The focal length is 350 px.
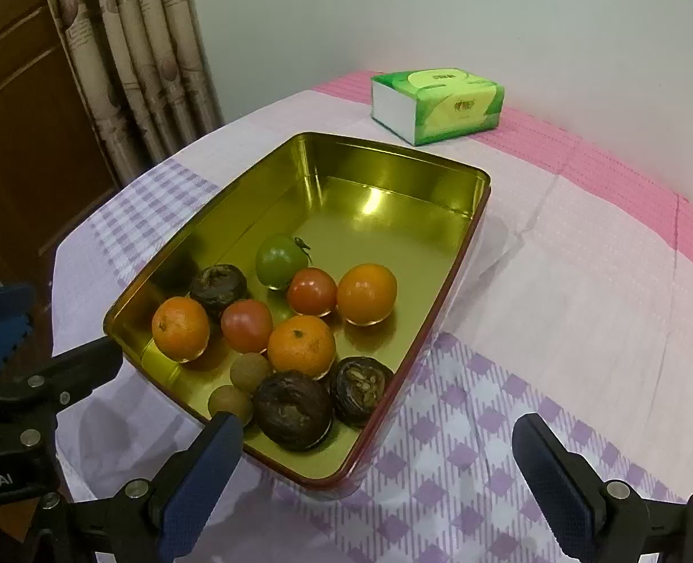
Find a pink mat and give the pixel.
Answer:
(692, 230)

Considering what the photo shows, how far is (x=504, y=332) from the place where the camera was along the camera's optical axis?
204mm

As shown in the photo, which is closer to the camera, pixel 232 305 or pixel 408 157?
pixel 232 305

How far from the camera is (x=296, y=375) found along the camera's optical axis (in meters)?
0.168

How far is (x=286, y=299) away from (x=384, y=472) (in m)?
0.129

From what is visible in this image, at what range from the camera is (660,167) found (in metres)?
0.305

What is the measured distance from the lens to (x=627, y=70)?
0.888 ft

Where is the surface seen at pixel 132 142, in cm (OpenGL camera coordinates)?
(-68.4, 45.7, -90.1)

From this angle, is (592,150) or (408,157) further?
(592,150)

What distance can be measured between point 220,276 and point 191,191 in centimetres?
17.5

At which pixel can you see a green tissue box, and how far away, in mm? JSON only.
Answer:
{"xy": [438, 103], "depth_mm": 327}

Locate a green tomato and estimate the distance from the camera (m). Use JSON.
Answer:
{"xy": [279, 261], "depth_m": 0.221}

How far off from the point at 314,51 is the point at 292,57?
81mm

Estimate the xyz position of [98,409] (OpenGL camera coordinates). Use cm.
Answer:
(-18.1, -8.4, -19.3)

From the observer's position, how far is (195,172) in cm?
37.3

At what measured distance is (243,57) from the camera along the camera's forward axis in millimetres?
797

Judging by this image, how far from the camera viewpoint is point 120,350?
0.407 ft

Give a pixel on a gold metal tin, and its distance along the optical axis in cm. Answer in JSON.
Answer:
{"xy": [391, 150], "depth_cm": 26.8}

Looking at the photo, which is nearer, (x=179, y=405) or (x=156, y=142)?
(x=179, y=405)

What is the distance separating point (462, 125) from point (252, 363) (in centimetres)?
34.1

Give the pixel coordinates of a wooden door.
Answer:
(5, 131)

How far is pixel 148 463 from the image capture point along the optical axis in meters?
0.167

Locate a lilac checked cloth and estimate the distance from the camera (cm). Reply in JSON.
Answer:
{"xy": [488, 442], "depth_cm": 16.0}
